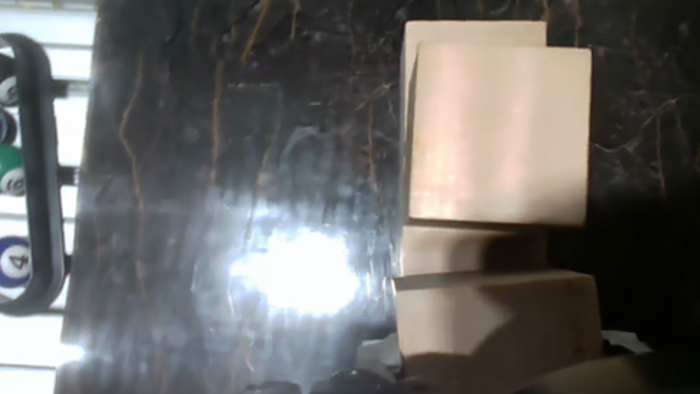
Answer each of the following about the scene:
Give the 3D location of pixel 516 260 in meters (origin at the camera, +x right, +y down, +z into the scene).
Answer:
(0.069, 0.027, 0.267)

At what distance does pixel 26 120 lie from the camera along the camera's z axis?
332 millimetres

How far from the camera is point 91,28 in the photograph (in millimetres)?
349

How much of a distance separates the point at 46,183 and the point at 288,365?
0.15 meters

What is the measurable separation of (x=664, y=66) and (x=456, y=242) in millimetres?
159

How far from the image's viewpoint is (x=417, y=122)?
0.22 meters

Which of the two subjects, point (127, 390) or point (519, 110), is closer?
point (519, 110)

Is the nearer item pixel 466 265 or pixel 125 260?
pixel 466 265

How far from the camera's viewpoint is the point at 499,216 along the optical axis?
0.21 m

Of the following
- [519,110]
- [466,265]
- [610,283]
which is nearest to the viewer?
[519,110]

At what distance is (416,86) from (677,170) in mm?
181

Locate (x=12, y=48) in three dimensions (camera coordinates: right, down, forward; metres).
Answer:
(-0.168, -0.074, 0.335)

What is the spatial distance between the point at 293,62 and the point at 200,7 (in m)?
0.06

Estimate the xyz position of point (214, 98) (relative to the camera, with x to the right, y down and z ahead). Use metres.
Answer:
(-0.069, -0.051, 0.339)

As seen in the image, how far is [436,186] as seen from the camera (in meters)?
0.21

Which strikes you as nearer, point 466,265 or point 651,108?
point 466,265

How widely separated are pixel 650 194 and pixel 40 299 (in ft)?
1.01

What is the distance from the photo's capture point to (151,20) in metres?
0.35

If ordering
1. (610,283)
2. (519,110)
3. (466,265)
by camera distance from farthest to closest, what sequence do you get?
(610,283) → (466,265) → (519,110)

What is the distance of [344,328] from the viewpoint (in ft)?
1.06

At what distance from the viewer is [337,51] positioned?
0.34 m

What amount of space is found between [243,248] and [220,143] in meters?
0.06

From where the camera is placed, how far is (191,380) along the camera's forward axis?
0.32m
